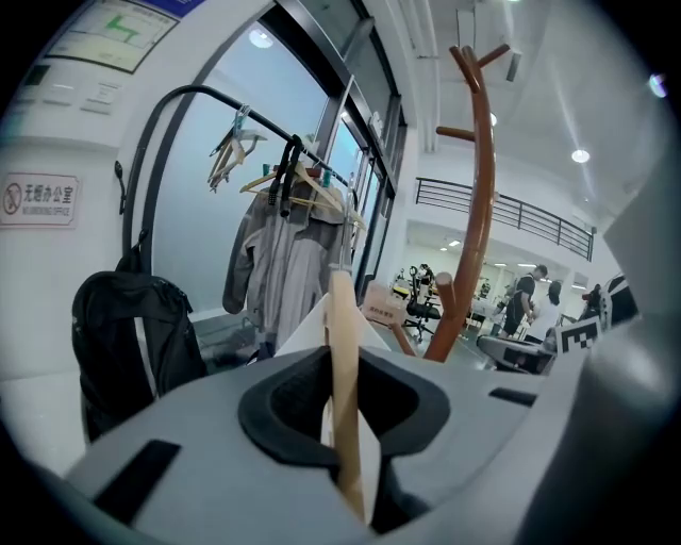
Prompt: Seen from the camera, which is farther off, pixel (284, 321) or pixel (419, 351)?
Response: Pixel (419, 351)

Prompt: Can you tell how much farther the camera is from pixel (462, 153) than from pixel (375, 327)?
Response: Approx. 0.89 meters

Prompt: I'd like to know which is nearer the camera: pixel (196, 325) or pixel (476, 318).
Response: Pixel (196, 325)

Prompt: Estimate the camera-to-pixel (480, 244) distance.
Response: Approx. 0.17 meters

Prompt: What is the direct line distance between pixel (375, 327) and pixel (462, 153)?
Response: Approx. 5.46 meters

